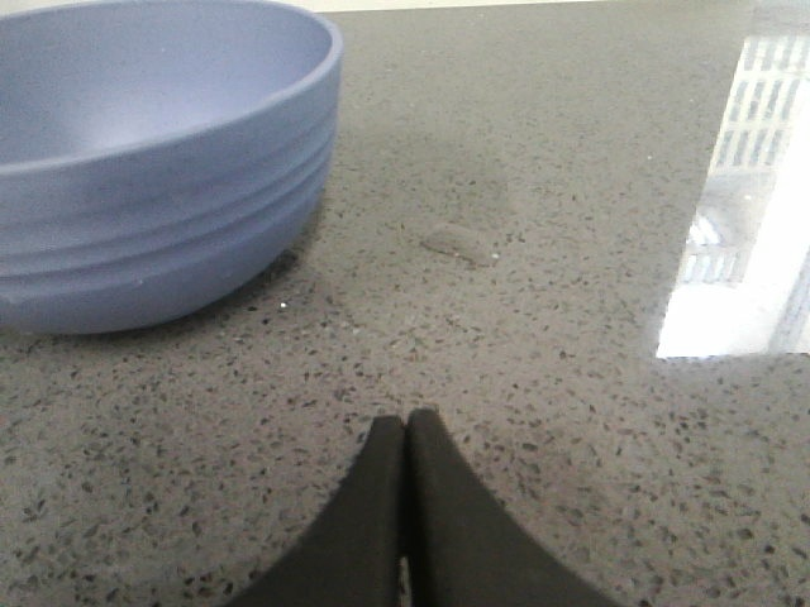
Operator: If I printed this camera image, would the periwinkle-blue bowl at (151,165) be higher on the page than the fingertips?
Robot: Yes.
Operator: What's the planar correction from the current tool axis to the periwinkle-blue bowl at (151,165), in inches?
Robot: You'd move 2.1 in left and 2.0 in up.
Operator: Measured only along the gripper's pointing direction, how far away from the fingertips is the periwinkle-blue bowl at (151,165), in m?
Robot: 0.032 m in the pointing direction.
